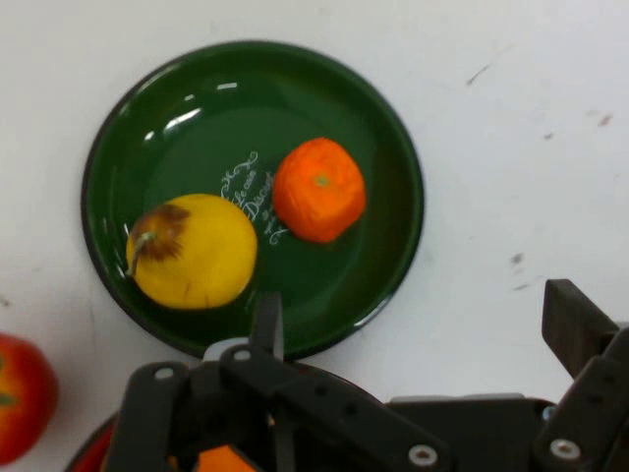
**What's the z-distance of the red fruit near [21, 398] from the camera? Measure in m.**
0.326

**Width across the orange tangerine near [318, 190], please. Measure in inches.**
2.4

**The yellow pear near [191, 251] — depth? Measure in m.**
0.330

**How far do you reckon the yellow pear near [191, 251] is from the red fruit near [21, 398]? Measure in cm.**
12.1

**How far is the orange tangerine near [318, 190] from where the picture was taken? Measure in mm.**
372

